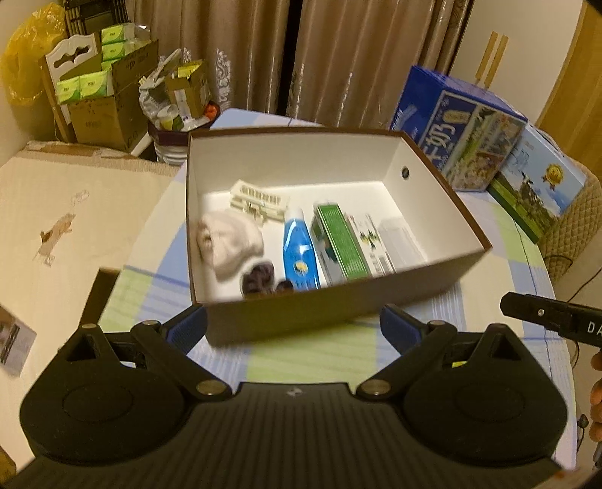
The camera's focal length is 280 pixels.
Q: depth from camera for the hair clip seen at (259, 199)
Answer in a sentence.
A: The scene depth at the hair clip seen at (259, 199) is 39.8 centimetres.
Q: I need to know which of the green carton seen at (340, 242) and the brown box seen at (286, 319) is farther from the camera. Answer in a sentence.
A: In terms of distance to the camera, between the green carton seen at (340, 242) and the brown box seen at (286, 319) the larger belongs to the green carton.
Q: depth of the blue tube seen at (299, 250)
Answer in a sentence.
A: From where the picture was taken, the blue tube seen at (299, 250) is about 36.4 centimetres away.
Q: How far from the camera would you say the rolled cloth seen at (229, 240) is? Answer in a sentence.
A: The rolled cloth seen at (229, 240) appears at a camera distance of 32.2 centimetres.
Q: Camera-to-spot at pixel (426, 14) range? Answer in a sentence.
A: The range from the camera to the spot at pixel (426, 14) is 86.1 centimetres.
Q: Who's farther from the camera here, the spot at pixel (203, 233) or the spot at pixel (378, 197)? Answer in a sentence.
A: Checking the spot at pixel (203, 233) against the spot at pixel (378, 197), the farther from the camera turns out to be the spot at pixel (378, 197).
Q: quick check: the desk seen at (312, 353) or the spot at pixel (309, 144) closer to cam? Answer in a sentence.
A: Weighing the desk seen at (312, 353) against the spot at pixel (309, 144) for camera distance, the nearer is the desk seen at (312, 353).
